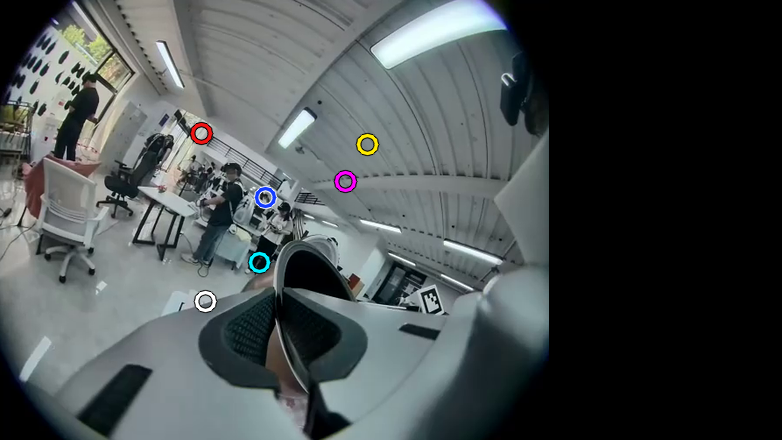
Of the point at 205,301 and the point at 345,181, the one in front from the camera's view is the point at 205,301.
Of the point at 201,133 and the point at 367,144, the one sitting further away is the point at 201,133.
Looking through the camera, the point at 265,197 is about 3.70 m away.
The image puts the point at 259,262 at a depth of 2.51 m.
